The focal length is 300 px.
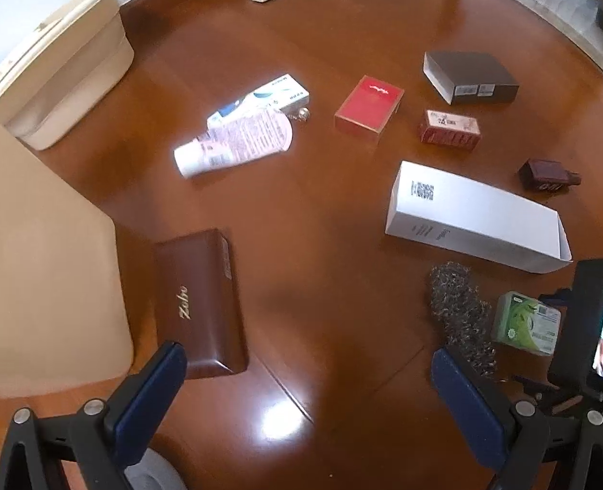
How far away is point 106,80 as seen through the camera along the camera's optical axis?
15.30 inches

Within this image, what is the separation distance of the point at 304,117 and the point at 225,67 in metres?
0.19

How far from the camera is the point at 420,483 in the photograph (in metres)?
0.20

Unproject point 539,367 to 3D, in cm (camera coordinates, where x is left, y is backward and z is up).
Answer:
(-25.7, -21.9, -12.8)

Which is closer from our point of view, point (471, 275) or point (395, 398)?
point (395, 398)

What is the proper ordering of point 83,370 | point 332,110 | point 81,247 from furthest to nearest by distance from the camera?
point 332,110 > point 81,247 > point 83,370

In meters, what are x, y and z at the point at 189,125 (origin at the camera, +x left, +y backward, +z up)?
(0.150, -0.354, 0.162)

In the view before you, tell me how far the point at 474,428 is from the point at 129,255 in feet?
1.14

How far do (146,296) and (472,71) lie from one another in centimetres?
50.6

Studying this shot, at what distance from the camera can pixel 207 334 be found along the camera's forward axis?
0.24 m

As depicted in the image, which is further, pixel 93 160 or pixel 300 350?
pixel 93 160

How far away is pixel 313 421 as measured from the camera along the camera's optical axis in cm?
23.2

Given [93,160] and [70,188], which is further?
[93,160]

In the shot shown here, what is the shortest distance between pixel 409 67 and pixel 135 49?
55.5 cm

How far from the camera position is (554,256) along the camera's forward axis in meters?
0.20

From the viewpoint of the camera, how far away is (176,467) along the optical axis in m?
0.22

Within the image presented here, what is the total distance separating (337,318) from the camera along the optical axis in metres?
0.26

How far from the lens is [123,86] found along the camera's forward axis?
416 mm

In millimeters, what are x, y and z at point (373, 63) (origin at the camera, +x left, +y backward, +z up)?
(-105, -369, 272)

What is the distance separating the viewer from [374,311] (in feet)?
0.85

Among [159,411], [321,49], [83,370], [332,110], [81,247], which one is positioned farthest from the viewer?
[321,49]

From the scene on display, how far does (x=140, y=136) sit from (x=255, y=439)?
16.19 inches

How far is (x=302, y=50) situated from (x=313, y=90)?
0.11m
